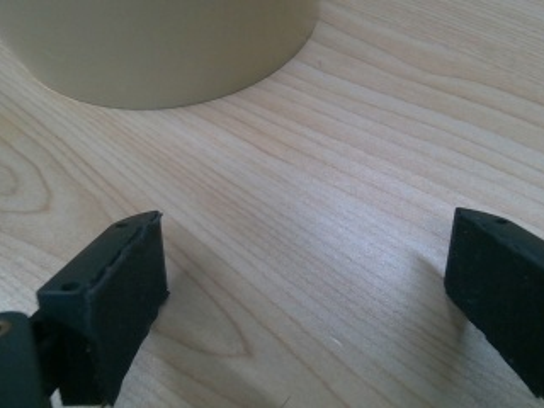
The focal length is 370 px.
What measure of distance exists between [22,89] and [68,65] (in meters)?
0.04

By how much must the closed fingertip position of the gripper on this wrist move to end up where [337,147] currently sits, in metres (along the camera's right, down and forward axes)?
(0.012, -0.026, 0.013)

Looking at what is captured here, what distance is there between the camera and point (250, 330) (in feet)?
0.32

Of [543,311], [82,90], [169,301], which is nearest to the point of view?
[543,311]

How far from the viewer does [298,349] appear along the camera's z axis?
0.09 meters

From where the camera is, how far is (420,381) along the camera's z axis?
90mm

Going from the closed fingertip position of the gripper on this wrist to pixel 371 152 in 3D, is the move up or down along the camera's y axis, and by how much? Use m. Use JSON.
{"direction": "up", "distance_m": 0.024}

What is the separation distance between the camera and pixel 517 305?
2.59 inches

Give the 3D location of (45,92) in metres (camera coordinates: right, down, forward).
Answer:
(-0.085, -0.042, 0.139)

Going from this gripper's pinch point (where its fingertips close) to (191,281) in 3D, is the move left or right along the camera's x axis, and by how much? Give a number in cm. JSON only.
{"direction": "left", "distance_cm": 3.2}

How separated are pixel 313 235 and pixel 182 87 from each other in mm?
67

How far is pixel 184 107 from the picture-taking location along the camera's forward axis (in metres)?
0.13

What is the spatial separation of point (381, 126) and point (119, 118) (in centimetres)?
9.3

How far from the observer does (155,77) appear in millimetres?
120

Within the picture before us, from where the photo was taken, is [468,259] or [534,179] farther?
[534,179]

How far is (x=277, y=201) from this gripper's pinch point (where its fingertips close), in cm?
1.1

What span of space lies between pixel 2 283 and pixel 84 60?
0.07m

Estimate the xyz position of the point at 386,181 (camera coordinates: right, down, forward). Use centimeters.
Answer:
(3.7, -0.7, 11.8)

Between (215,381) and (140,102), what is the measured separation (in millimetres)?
94

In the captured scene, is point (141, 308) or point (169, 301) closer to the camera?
point (141, 308)

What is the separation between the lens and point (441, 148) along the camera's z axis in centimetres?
12.5

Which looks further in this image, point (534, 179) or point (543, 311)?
point (534, 179)

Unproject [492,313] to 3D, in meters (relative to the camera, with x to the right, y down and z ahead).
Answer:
(0.044, 0.022, 0.073)

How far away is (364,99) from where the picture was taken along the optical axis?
0.14 meters

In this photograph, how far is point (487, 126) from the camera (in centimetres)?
12.9

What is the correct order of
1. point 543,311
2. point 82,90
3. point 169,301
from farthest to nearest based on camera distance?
1. point 82,90
2. point 169,301
3. point 543,311
